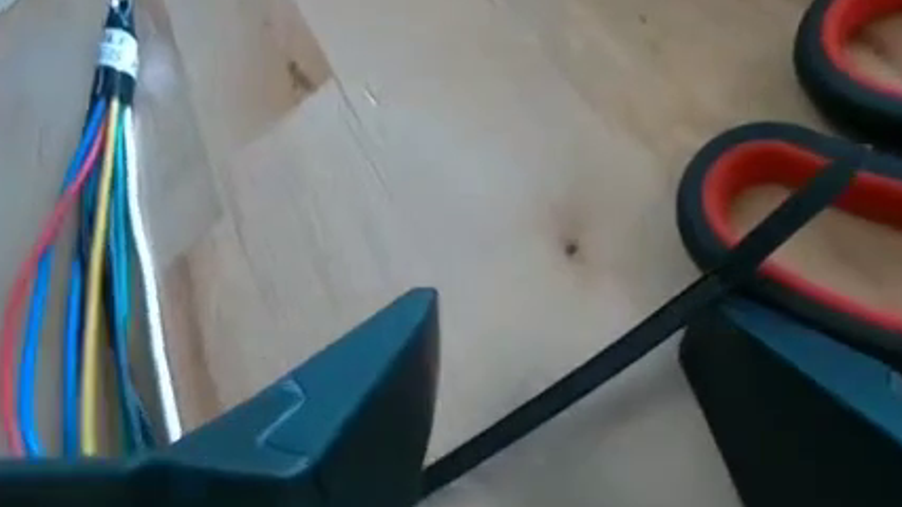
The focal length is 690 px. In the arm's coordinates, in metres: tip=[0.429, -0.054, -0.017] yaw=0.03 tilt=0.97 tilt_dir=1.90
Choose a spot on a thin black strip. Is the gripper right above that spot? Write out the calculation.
Thin black strip: pixel (683, 320)
Spot straight below the gripper: (577, 321)
Gap right in the image: about 0.018 m
Gap up in the image: about -0.006 m
Image right, in the arm's axes = (cos(yaw), sin(yaw)) = (cos(0.03), sin(0.03)) = (1.000, 0.030)
Image up, in the arm's axes = (-sin(yaw), cos(yaw)) = (-0.030, 1.000)
Move = gap right * image right + gap up * image up = 0.018 * (1.000, 0.030) + (-0.006) * (-0.030, 1.000) = (0.018, -0.005) m
Goal = tip + move = (0.429, -0.054) + (0.018, -0.005) = (0.447, -0.059) m
Length of the move = sqrt(0.018^2 + (-0.005)^2) = 0.019 m
Lined up (within 0.02 m)? 0.019 < 0.02, so yes
